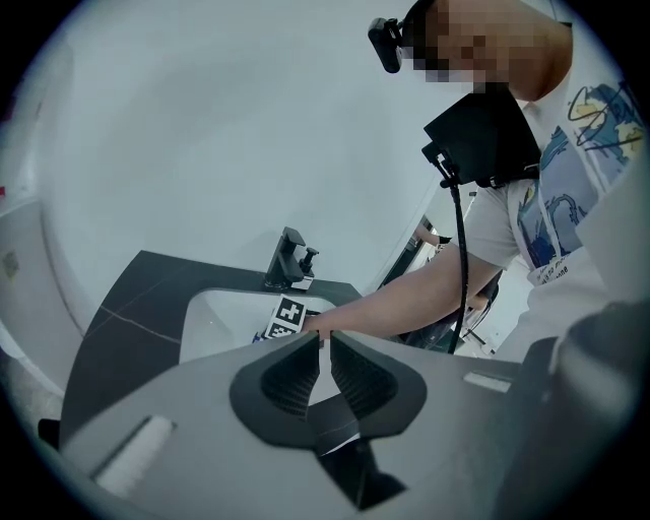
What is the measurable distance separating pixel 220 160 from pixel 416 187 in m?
0.739

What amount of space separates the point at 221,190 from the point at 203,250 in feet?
0.576

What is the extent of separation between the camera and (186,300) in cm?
27.1

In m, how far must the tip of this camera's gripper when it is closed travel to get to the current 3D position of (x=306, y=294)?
0.418

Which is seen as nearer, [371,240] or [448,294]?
[448,294]

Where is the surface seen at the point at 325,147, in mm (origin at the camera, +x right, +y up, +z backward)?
(-5, 304, -370)

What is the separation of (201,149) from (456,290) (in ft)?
1.902

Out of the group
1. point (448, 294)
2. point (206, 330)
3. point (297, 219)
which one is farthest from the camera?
point (297, 219)

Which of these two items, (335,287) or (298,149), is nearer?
(298,149)

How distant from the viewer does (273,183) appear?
36.4 cm

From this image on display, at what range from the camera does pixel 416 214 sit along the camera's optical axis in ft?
2.298

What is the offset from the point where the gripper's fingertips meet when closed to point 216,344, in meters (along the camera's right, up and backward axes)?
(-0.279, -0.161, -0.189)

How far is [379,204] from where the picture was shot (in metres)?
0.560

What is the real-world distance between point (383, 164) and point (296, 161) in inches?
12.32

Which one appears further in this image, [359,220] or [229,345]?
[359,220]

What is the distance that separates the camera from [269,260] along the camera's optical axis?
47.6 centimetres

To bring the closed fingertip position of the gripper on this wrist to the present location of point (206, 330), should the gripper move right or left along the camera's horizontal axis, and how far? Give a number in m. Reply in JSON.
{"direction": "left", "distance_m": 0.294}

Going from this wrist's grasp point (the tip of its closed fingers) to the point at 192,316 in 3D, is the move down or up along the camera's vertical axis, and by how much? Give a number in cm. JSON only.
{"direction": "down", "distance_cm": 7.6}

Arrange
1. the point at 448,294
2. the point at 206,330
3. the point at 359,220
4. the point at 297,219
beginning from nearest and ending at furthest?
the point at 448,294, the point at 206,330, the point at 297,219, the point at 359,220

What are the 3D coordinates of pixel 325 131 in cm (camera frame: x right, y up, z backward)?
(-0.5, 34.1, -34.4)

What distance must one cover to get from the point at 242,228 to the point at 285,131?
0.275 metres

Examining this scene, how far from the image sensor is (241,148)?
11.23 inches

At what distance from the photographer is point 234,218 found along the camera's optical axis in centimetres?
36.3

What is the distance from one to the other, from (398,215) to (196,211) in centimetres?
73.3

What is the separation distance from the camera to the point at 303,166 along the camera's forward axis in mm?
372

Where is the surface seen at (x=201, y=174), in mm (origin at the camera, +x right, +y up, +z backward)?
(-292, 195, -271)

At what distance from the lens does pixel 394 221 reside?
64.9 centimetres
